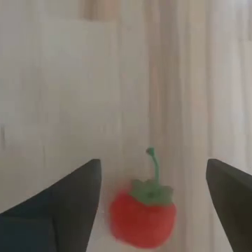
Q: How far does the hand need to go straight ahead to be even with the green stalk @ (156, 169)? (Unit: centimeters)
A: 4.5
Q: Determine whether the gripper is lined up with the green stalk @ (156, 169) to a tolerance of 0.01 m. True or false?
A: false
